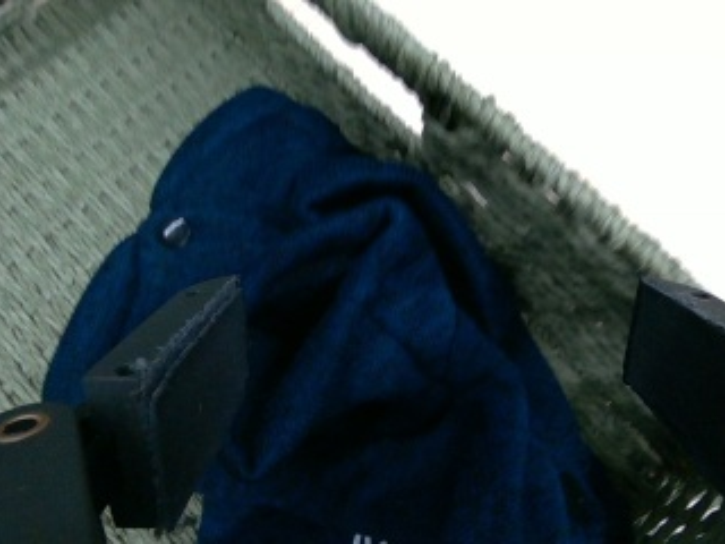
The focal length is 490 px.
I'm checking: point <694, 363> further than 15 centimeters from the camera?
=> no
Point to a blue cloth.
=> <368, 341>
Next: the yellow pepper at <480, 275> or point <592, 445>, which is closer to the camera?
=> yellow pepper not found
